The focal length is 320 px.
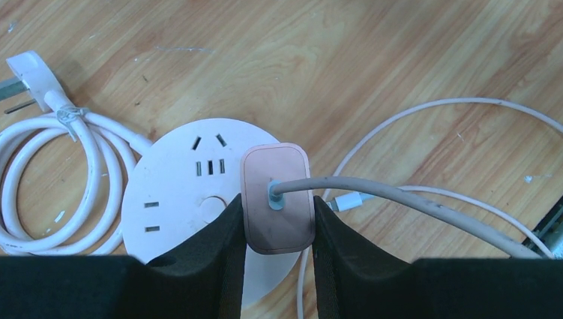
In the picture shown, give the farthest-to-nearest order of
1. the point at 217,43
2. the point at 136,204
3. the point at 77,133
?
1. the point at 217,43
2. the point at 77,133
3. the point at 136,204

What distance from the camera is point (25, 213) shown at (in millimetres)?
211

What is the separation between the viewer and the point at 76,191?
0.21 m

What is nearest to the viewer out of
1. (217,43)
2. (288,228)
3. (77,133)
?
(288,228)

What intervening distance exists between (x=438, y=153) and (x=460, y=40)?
7.7 cm

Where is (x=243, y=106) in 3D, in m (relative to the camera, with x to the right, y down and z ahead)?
(-0.025, -0.035, 0.211)

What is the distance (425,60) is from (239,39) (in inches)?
4.85

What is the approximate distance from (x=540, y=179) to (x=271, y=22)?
0.633 ft

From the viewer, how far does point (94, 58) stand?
23.0 cm

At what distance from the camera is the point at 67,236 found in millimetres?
195

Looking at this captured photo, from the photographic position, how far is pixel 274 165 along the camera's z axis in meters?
0.13

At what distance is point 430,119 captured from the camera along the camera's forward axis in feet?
0.65

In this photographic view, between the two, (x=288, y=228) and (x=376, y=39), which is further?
(x=376, y=39)

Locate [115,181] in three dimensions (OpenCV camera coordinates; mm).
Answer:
(-104, 14, 201)

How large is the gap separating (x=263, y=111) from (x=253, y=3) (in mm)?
81

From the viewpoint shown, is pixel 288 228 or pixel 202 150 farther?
pixel 202 150

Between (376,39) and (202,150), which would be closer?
(202,150)

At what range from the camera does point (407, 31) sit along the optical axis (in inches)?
8.29

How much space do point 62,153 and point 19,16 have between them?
0.390 feet

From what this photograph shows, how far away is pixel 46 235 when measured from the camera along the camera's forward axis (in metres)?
0.21

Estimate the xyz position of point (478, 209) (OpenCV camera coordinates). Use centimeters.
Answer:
(11.4, 2.9, 18.4)

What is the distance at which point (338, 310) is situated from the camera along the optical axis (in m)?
0.09
